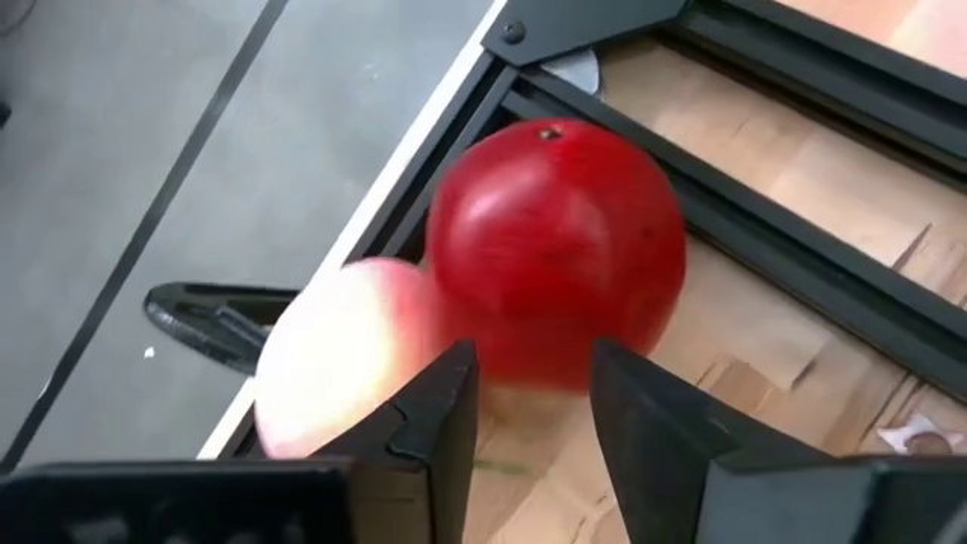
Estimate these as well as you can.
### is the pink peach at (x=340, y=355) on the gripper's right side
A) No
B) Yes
A

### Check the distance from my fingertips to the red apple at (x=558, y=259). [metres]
0.026 metres.

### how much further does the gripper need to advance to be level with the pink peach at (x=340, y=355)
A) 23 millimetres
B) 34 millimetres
B

